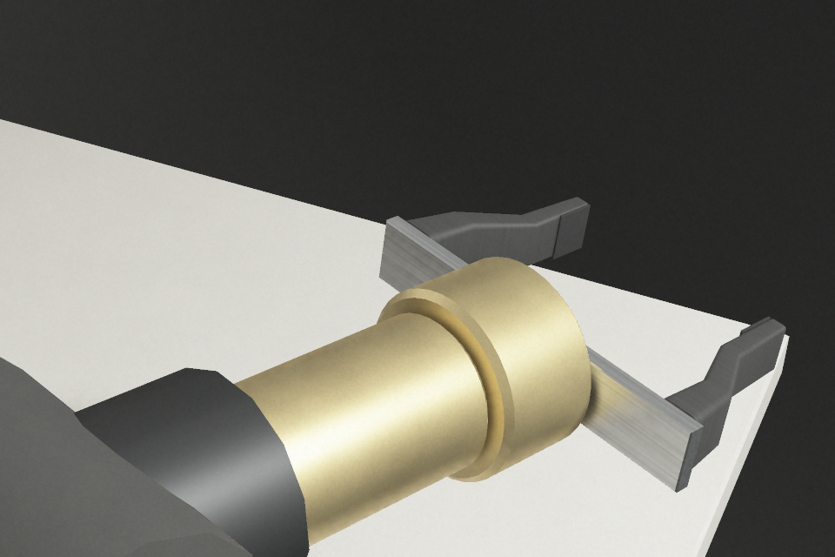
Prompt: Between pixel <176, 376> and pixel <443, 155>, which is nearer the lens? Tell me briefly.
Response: Pixel <176, 376>, by the look of it.

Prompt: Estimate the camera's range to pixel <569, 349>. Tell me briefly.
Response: Pixel <569, 349> sits about 520 mm away.

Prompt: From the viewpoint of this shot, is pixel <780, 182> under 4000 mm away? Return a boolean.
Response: True

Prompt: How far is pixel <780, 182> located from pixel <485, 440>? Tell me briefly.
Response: Close to 1901 mm.

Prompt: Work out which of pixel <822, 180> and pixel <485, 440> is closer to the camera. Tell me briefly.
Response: pixel <485, 440>

